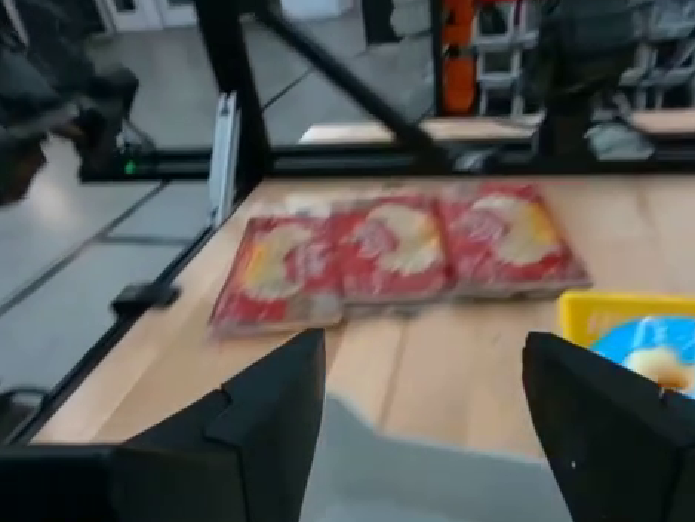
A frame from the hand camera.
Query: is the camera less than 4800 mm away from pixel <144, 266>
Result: yep
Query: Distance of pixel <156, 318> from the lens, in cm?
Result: 40.8 cm
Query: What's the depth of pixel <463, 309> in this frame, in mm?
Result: 355 mm
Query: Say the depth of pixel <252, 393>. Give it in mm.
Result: 73 mm
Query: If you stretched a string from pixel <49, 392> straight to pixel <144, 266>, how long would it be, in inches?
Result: 72.1 in
